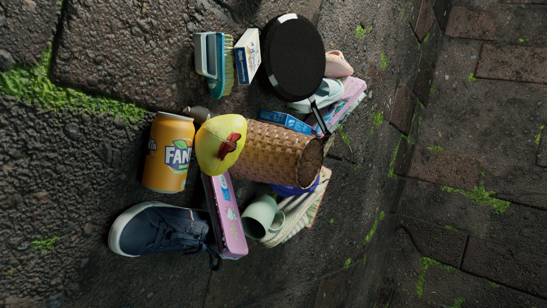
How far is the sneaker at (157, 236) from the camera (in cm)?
78.7
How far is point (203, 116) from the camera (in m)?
0.802
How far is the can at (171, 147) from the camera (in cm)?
73.3
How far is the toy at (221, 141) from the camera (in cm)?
79.3
